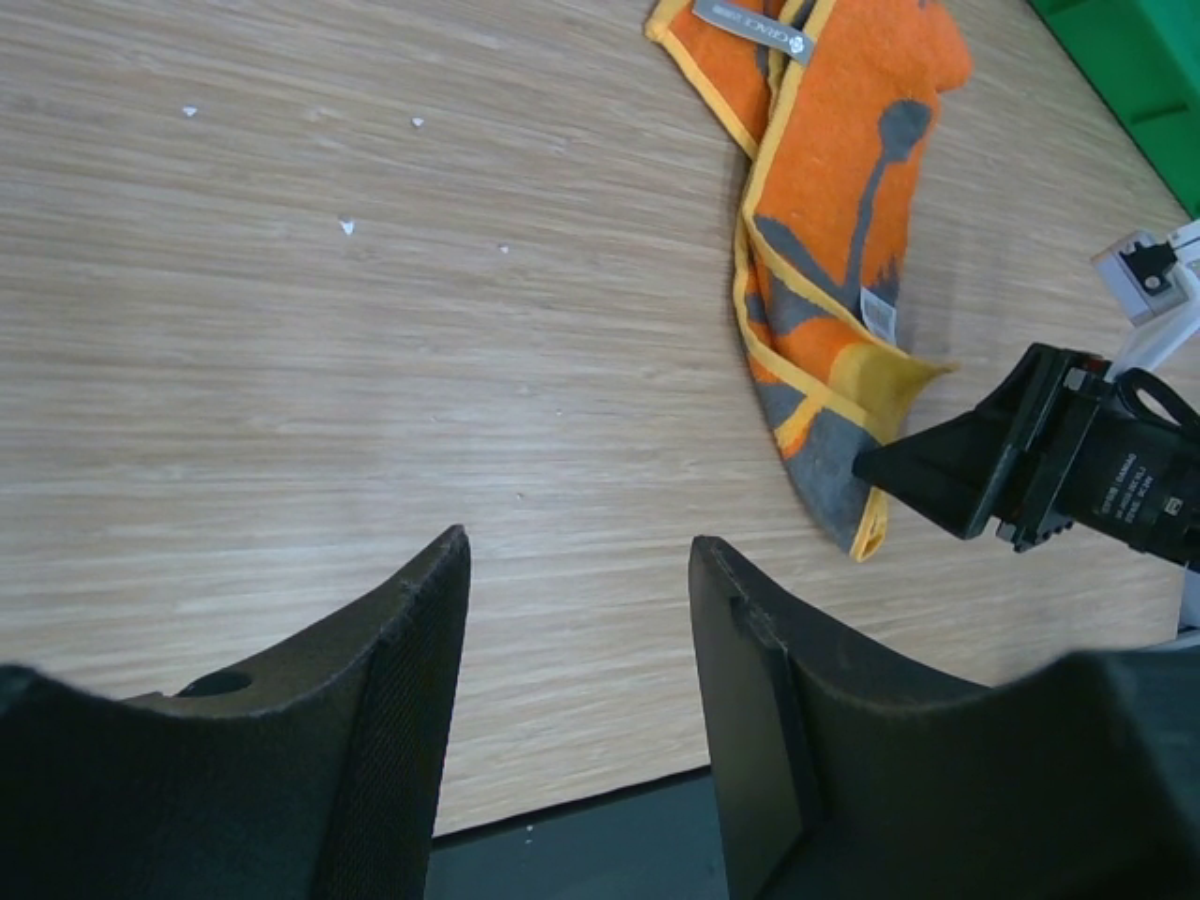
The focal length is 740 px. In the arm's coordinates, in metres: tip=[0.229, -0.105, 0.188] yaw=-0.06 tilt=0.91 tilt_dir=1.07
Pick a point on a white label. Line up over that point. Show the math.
White label: at (876, 310)
Where the gripper would land: (377, 468)
Gap right in the picture ≈ 0.282 m
Gap up in the picture ≈ 0.080 m
Picture right, in the arm's axes = (cos(yaw), sin(yaw)) = (cos(-0.06), sin(-0.06)) = (0.998, -0.060)
Picture up, in the arm's axes = (-sin(yaw), cos(yaw)) = (0.060, 0.998)
Move = gap right × picture right + gap up × picture up = 0.282 × (0.998, -0.060) + 0.080 × (0.060, 0.998) = (0.286, 0.063) m
New position = tip + move = (0.229, -0.105) + (0.286, 0.063) = (0.515, -0.042) m
Length of the move = √(0.286² + 0.063²) = 0.293 m
Lined up before the move (within 0.02 m)? 0.293 ≥ 0.02, so no
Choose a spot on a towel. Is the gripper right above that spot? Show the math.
Towel: at (831, 117)
Where the gripper would land: (377, 468)
Gap right in the picture ≈ 0.225 m
Gap up in the picture ≈ 0.173 m
Picture right, in the arm's axes = (cos(yaw), sin(yaw)) = (cos(-0.06), sin(-0.06)) = (0.998, -0.060)
Picture up, in the arm's axes = (-sin(yaw), cos(yaw)) = (0.060, 0.998)
Move = gap right × picture right + gap up × picture up = 0.225 × (0.998, -0.060) + 0.173 × (0.060, 0.998) = (0.235, 0.159) m
New position = tip + move = (0.229, -0.105) + (0.235, 0.159) = (0.464, 0.054) m
Length of the move = √(0.235² + 0.159²) = 0.284 m
Lined up (within 0.02 m)? 0.284 ≥ 0.02, so no
